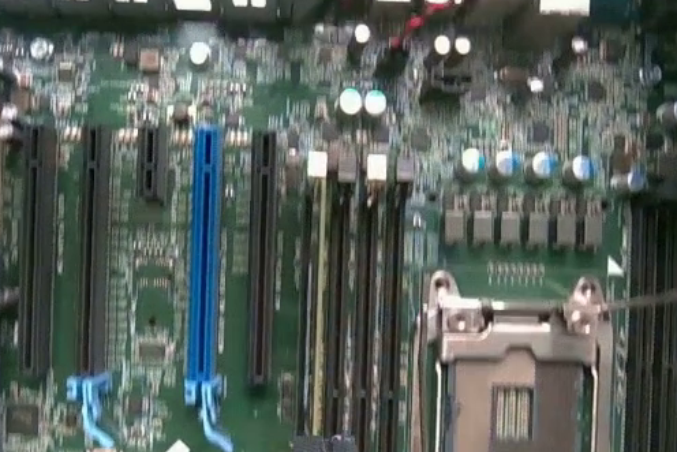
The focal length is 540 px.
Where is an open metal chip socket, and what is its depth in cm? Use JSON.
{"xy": [517, 402], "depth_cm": 20.0}
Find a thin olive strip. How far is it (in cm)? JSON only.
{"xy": [321, 294], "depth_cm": 19.9}
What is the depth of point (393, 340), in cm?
20.0
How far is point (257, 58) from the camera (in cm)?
20.1
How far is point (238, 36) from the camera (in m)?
0.201
